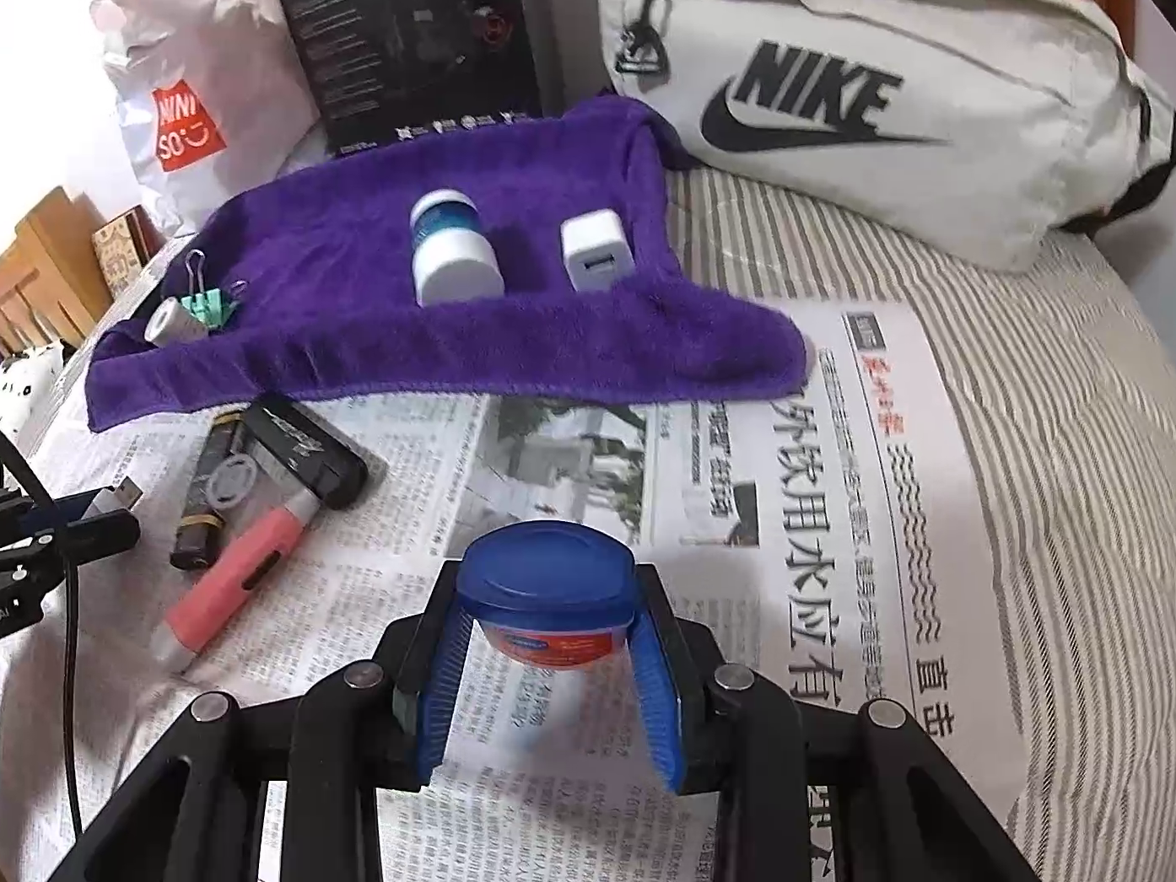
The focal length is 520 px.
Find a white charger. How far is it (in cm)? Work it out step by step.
Location: (597, 254)
Opposite edges: (564, 260), (627, 242)
Span in the image = √((627 − 564)² + (260 − 242)²) = 66 px
Physical span ≈ 2.6 cm
Distance from the camera = focal length × physical span / span in the image = 520 × 2.6 / 66 = 20.5 cm
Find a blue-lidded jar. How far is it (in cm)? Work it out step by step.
Location: (550, 593)
Opposite edges: (457, 595), (639, 595)
Span in the image = 639 − 457 = 182 px
Physical span ≈ 3.7 cm
Distance from the camera = focal length × physical span / span in the image = 520 × 3.7 / 182 = 10.6 cm
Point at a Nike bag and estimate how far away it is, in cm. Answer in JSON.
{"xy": [878, 63], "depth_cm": 16.7}
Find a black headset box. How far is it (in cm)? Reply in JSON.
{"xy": [419, 22], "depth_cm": 30.0}
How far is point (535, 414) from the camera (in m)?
0.188
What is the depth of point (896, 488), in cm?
13.9
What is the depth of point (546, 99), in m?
0.363
